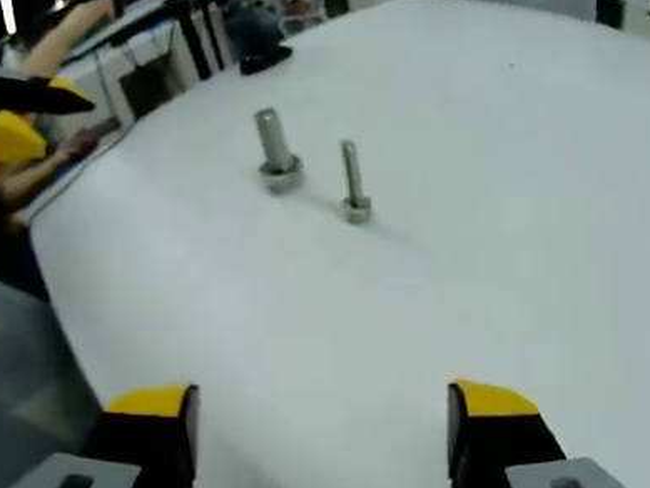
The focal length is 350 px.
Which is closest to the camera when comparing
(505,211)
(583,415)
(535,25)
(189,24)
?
(583,415)

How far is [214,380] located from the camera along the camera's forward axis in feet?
0.615

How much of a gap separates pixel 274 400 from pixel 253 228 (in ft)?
0.458

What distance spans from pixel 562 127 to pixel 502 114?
0.069 m

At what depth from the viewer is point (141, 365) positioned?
20.0cm

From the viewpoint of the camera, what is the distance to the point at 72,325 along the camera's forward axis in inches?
9.16

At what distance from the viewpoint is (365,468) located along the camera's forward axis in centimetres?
14.2

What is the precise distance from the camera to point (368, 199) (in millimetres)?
247

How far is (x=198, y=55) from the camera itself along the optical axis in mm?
767

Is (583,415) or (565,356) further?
(565,356)

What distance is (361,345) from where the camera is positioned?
189mm

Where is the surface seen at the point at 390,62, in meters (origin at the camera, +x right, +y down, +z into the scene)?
(0.100, -0.270, 0.477)

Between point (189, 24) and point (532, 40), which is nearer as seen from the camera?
point (532, 40)

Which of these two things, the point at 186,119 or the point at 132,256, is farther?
the point at 186,119

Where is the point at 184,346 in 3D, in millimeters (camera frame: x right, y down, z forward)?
(-88, 66, 206)

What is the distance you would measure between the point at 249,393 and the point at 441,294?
123 millimetres

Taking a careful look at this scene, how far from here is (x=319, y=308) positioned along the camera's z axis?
0.691ft

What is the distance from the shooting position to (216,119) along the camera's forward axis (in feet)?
1.442

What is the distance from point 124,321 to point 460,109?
0.378 m

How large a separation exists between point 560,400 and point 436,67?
44.7 cm

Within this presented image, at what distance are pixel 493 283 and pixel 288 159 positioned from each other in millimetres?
185

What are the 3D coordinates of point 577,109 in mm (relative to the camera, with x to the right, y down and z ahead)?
(299, -153, 318)

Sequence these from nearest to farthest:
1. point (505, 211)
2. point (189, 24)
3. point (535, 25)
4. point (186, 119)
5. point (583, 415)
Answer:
point (583, 415) < point (505, 211) < point (186, 119) < point (535, 25) < point (189, 24)
